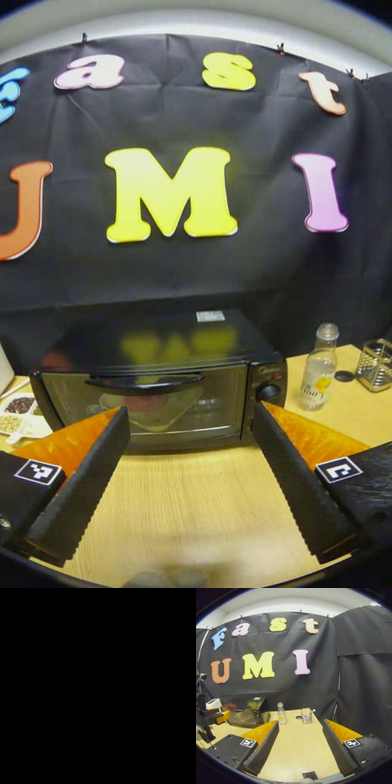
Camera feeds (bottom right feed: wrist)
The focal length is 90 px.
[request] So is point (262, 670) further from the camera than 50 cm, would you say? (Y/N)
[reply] Y
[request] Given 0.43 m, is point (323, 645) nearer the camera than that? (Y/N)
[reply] N
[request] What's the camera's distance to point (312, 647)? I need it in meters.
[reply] 0.84 m
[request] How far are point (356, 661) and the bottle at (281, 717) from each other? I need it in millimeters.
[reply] 844 mm
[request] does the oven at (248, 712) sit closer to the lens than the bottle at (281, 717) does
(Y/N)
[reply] Y
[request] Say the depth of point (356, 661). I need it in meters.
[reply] 0.63 m
